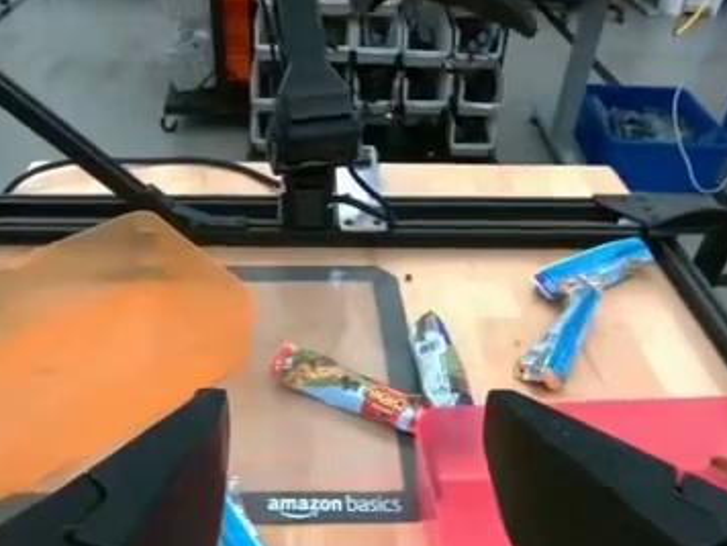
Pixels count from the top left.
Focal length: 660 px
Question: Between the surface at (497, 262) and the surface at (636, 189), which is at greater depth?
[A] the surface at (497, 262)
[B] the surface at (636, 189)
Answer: [B]

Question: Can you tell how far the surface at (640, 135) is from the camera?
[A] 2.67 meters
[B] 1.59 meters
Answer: [A]

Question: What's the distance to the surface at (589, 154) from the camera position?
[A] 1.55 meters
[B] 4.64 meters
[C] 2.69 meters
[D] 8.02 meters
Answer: [C]

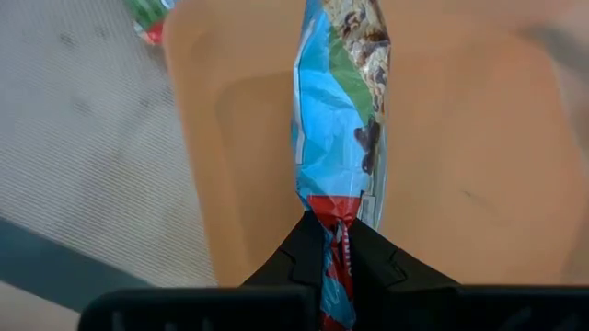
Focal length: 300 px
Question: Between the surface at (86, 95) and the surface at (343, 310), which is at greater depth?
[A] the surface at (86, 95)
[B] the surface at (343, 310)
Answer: [A]

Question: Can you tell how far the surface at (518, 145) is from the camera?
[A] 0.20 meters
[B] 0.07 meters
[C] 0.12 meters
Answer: [A]

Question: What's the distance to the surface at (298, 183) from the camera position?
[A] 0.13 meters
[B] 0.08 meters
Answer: [B]

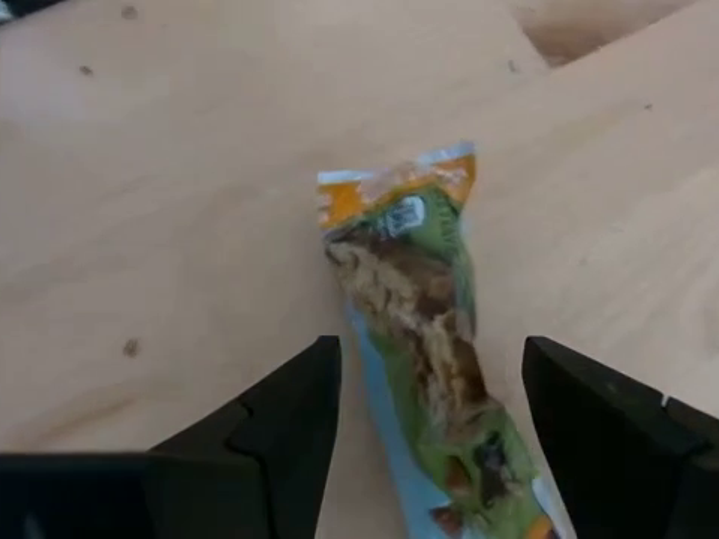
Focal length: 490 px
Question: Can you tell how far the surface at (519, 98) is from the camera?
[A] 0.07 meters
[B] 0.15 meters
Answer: [B]

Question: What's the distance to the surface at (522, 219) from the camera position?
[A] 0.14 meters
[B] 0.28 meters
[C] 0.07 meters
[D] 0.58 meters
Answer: [A]

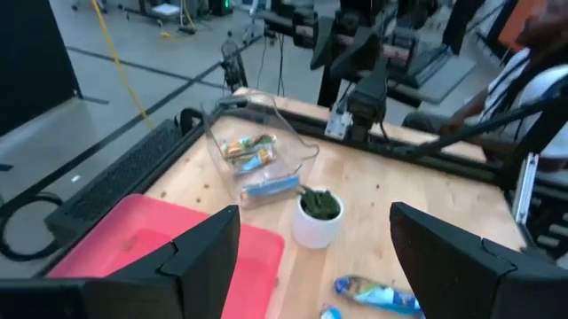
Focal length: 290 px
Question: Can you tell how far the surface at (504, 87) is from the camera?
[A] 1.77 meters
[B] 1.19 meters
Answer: [B]

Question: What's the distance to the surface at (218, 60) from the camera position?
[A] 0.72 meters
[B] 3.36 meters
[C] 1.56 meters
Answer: [B]

